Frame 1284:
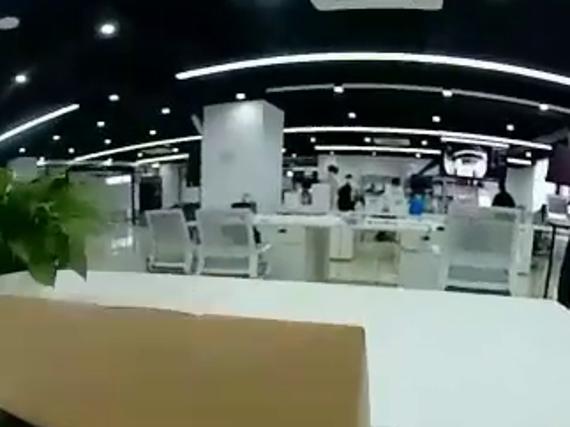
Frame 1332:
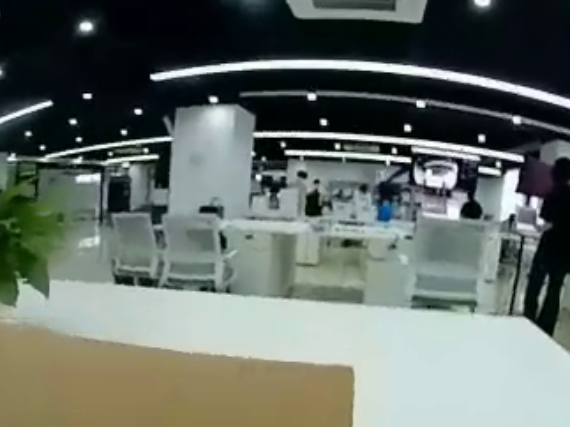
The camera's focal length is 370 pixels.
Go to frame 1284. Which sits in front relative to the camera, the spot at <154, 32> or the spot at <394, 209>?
spot at <154, 32>
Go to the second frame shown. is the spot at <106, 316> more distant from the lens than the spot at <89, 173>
No
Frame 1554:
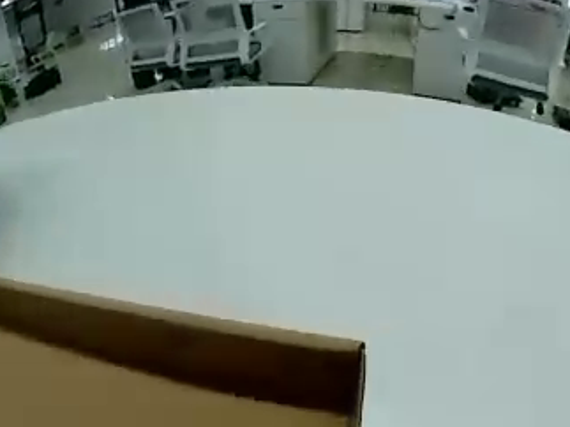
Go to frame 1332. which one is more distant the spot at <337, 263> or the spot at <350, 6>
spot at <337, 263>
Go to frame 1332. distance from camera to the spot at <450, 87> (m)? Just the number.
4.32
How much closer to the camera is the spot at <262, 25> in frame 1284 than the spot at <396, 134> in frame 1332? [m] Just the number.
2.55
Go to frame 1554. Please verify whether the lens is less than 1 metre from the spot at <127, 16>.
No
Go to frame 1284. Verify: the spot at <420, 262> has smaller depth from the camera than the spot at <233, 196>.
Yes
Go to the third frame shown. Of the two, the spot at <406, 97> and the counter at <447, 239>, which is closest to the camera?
counter at <447, 239>
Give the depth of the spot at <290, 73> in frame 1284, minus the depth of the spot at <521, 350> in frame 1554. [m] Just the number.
4.46
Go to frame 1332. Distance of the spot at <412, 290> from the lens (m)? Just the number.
2.08
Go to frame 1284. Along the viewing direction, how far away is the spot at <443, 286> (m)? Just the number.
2.03
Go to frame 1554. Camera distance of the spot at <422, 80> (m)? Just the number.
2.45
